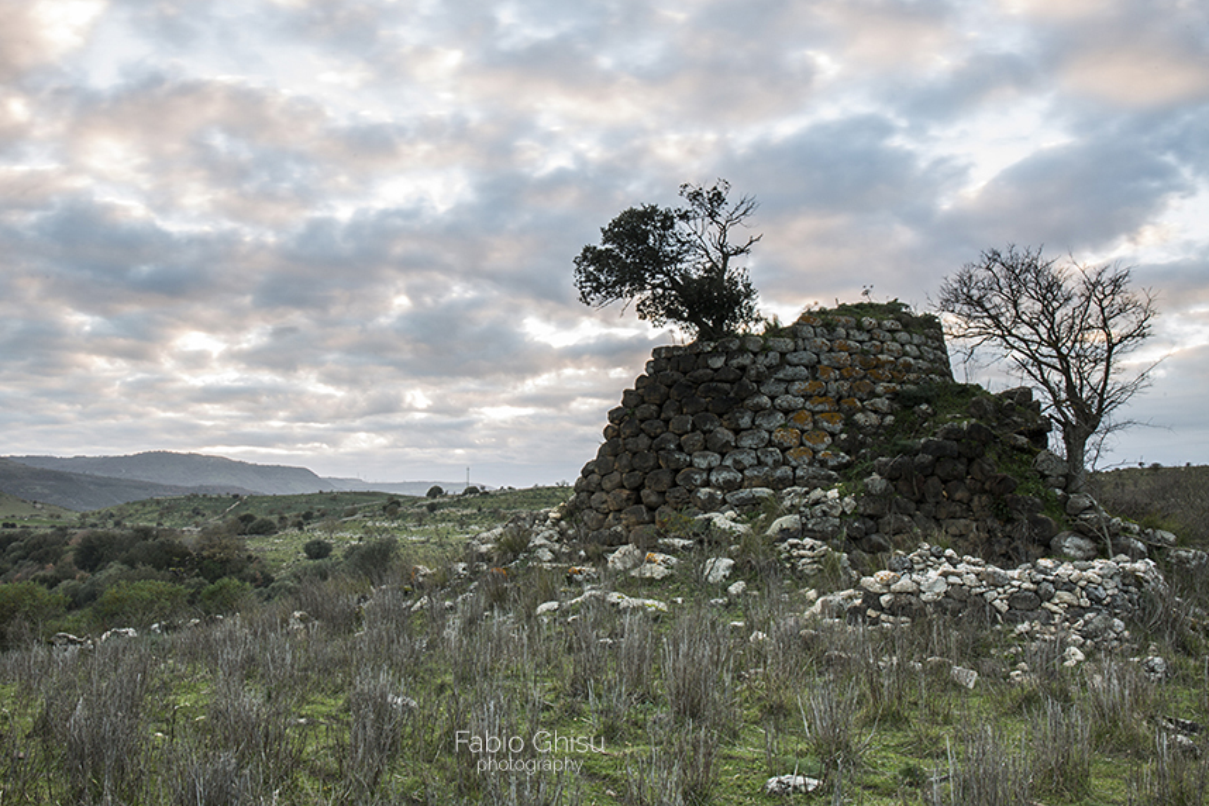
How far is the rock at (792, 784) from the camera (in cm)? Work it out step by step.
Endpoints: (764, 786), (821, 782)
Actual size ≈ 30.4 cm
Apparent size = sqrt((821 - 764)^2 + (786 - 782)^2) = 57 px
Focal length ≈ 740 px
Depth = focal length * actual size / apparent size = 740 * 30.4 / 57 = 394.7 cm
